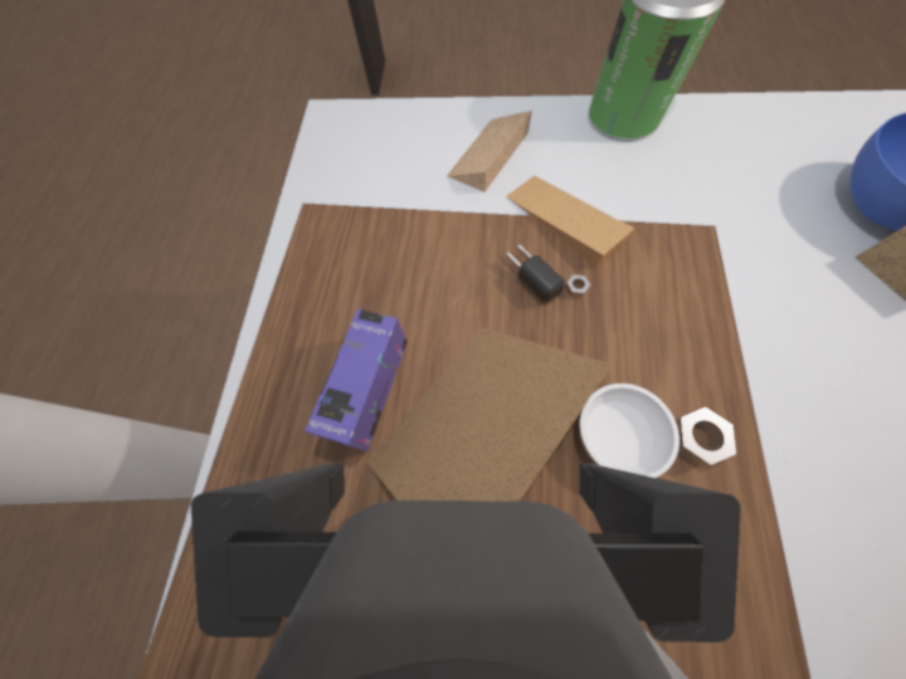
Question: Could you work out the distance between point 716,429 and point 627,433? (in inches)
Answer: Roughly 2 in.

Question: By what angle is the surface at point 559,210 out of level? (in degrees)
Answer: Roughly 9°.

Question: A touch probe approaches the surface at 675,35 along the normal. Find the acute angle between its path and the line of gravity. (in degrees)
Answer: Roughly 90°.

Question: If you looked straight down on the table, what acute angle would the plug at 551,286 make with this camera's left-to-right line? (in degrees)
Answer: Roughly 53°.

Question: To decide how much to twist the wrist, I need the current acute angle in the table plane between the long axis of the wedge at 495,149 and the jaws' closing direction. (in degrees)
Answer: Roughly 59°.

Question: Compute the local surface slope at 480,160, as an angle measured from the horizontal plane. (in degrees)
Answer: Roughly 29°.

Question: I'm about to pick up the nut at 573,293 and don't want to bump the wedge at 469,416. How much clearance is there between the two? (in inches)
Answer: Roughly 3 in.

